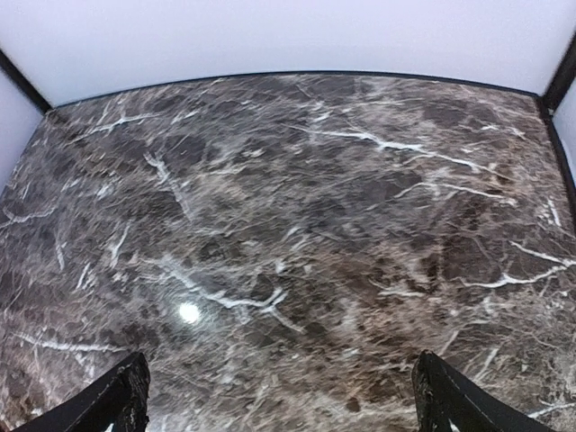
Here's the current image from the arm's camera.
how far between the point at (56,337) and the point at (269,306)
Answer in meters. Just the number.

0.329

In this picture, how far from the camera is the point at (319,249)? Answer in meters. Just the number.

0.340

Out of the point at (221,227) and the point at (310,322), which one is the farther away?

point at (221,227)

